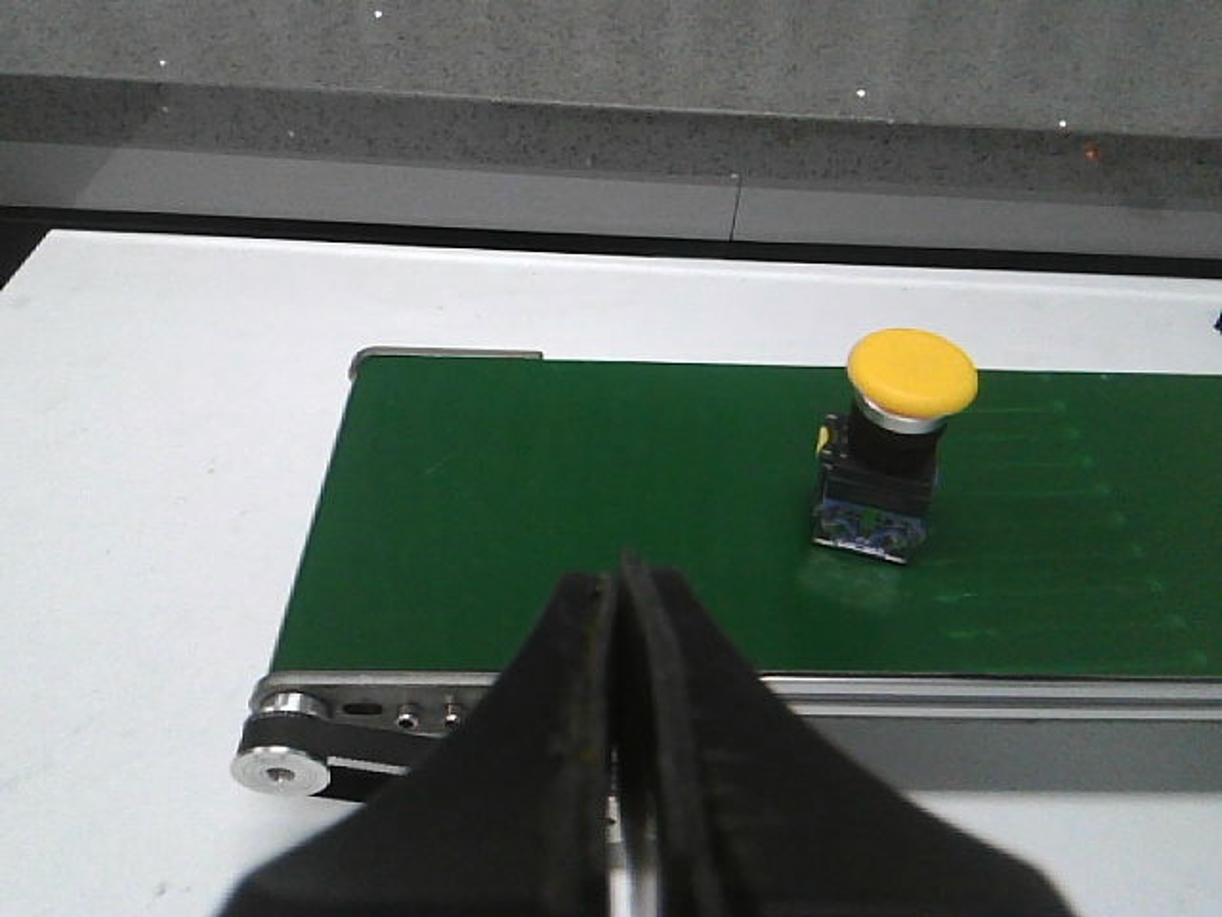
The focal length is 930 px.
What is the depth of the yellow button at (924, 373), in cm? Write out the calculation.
Actual size ≈ 3.8 cm
Edges: (847, 366), (977, 379)
Apparent size = √((977 - 847)² + (379 - 366)²) = 131 px
Distance from the camera = focal length × actual size / apparent size = 930 × 3.8 / 131 = 27.0 cm
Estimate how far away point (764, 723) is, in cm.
8.1
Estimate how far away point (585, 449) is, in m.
0.359
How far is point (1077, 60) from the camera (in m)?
0.579
